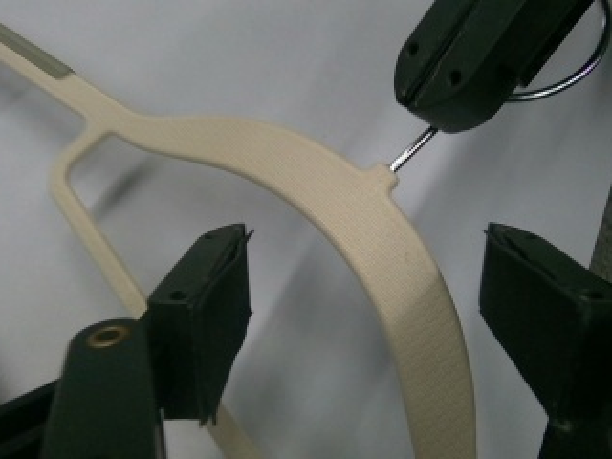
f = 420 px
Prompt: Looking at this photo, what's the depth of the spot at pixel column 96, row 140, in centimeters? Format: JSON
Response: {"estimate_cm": 15.2}

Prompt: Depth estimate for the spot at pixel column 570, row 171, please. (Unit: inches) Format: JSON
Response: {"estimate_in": 6.1}

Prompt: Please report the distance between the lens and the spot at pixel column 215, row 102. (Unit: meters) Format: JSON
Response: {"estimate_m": 0.170}

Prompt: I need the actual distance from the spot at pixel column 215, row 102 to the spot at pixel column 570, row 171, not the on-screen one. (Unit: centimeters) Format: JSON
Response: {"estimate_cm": 14.3}

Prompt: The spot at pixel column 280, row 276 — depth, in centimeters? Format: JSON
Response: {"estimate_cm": 13.6}

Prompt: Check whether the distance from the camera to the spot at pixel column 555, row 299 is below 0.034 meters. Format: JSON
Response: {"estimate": false}

